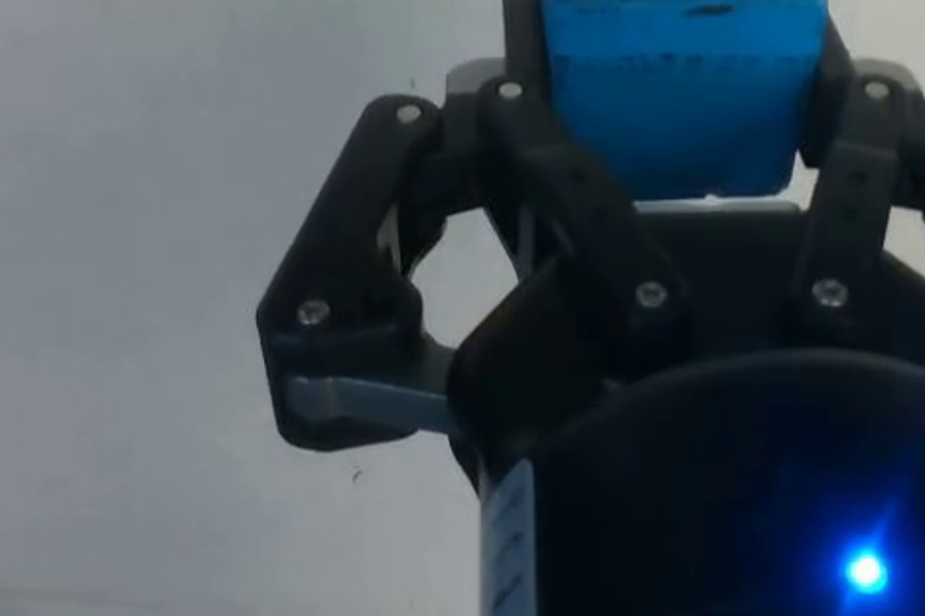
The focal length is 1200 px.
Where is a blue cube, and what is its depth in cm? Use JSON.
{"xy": [699, 125], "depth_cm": 20.1}
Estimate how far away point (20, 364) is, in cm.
57.3
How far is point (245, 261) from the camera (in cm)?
54.3
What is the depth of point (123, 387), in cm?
58.8
